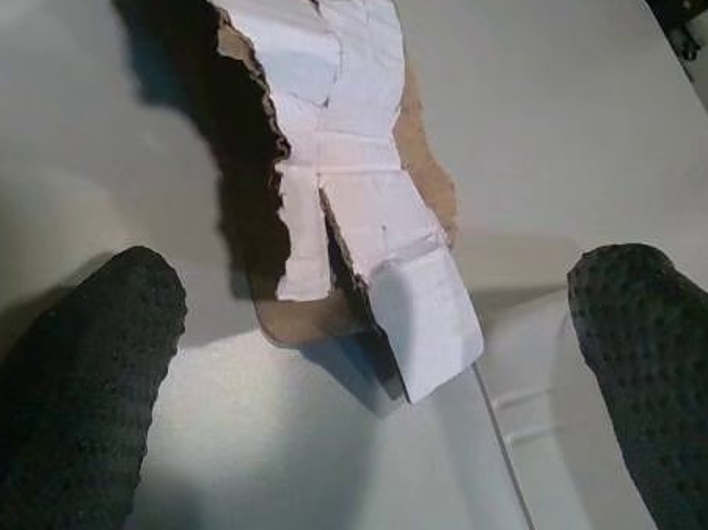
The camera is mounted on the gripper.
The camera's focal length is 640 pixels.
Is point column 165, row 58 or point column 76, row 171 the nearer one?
point column 76, row 171
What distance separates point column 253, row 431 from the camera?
11.4 cm
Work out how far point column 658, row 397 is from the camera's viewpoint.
7.9 cm
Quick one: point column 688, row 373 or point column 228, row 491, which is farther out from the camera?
point column 228, row 491
